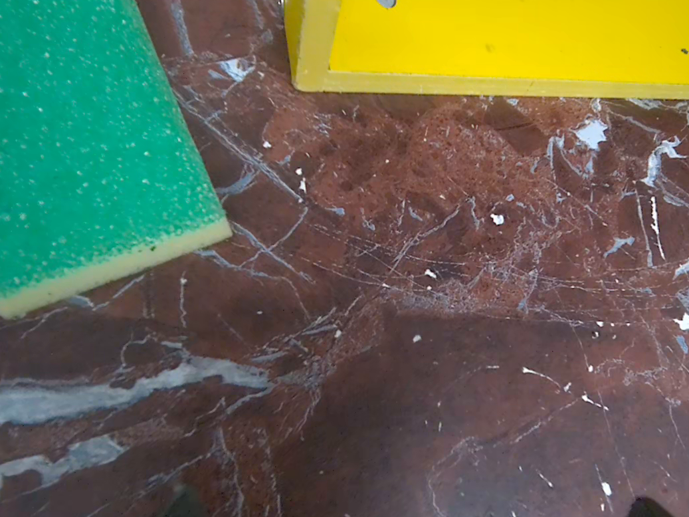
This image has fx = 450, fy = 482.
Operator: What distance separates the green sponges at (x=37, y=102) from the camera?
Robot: Around 15.2 cm
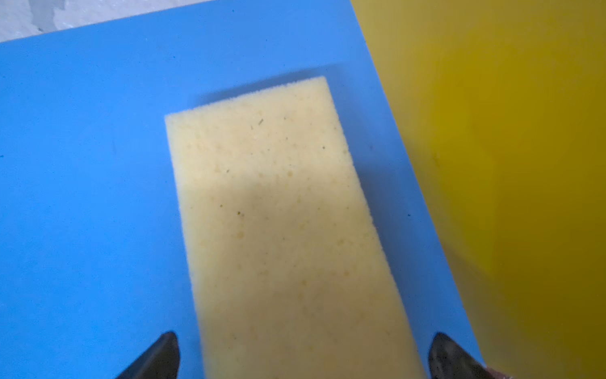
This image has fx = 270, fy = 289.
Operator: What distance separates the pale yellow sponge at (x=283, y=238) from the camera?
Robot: Around 9.9 cm
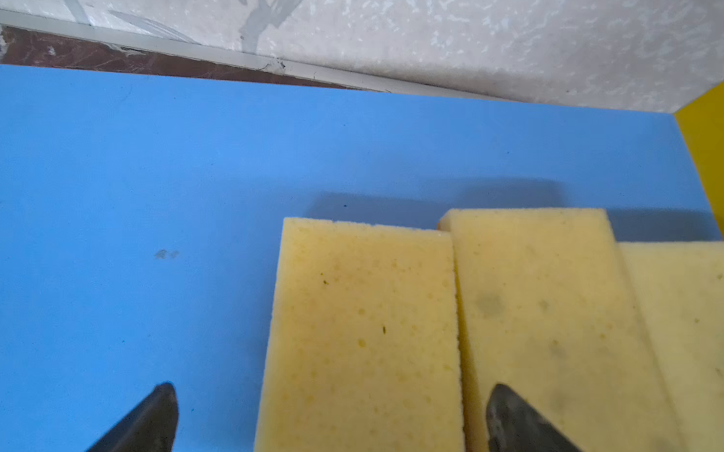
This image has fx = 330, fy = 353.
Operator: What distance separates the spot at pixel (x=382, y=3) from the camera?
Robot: Around 31.9 cm
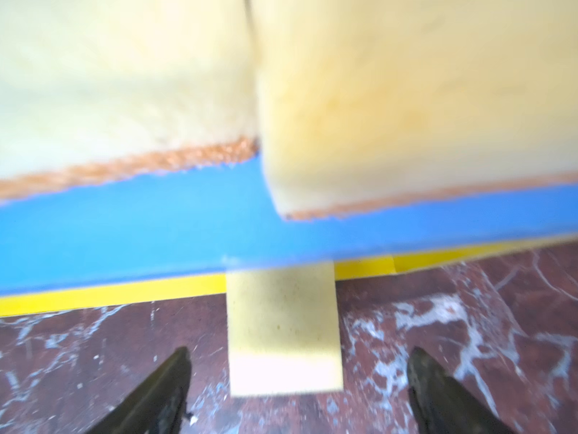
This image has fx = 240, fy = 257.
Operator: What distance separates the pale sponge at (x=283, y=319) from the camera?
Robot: Around 14.8 cm
